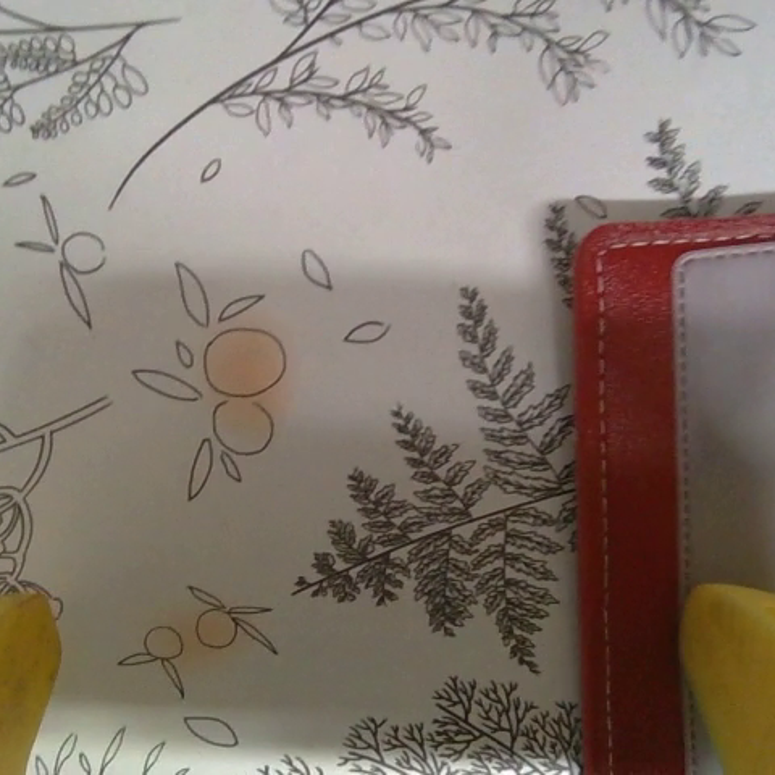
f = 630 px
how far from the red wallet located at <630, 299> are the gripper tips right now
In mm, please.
60 millimeters
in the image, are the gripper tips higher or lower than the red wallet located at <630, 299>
lower
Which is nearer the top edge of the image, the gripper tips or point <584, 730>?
the gripper tips
